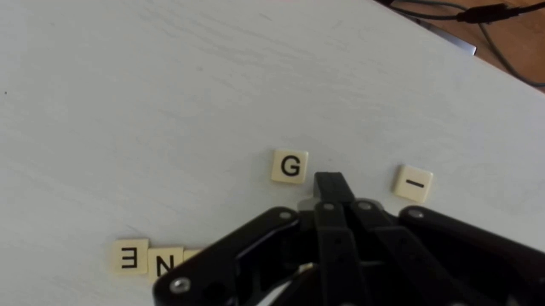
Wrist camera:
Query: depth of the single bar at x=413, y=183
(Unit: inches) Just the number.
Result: 7.1
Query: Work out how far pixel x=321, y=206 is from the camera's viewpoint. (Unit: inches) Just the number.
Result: 5.1
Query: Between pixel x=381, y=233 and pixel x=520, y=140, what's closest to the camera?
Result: pixel x=381, y=233
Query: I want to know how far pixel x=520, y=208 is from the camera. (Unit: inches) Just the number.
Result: 7.4
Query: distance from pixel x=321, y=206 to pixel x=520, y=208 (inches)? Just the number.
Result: 5.6
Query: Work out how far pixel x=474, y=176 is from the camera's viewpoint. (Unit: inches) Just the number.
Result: 7.3
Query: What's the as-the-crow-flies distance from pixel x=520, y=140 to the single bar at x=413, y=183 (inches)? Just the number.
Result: 2.9
